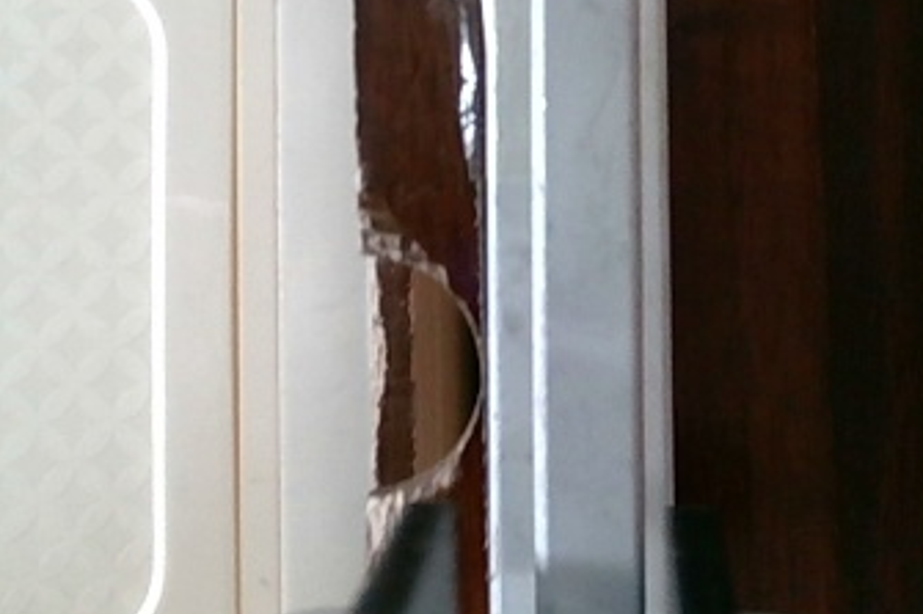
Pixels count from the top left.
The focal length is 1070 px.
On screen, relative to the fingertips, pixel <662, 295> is higher.
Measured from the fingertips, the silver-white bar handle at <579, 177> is 56 mm away.
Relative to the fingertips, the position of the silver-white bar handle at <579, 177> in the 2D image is higher.
